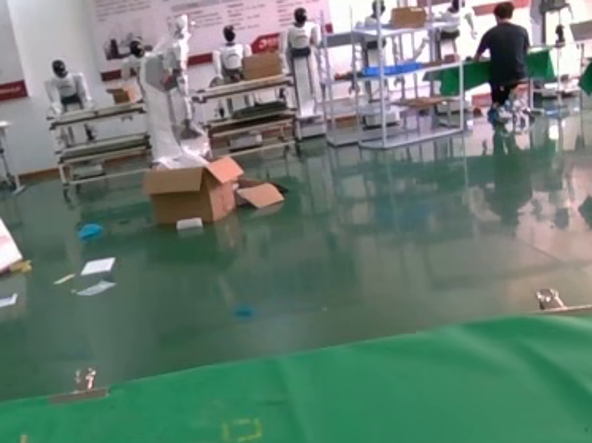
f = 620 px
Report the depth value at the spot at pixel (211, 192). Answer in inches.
172.6 in
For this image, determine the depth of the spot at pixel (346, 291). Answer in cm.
305.4 cm
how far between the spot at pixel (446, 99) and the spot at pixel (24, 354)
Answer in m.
4.711 m
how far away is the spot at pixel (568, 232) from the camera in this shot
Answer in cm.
346.1 cm
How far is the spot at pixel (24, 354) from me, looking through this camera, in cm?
274.8 cm
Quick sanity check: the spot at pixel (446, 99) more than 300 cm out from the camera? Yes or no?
yes
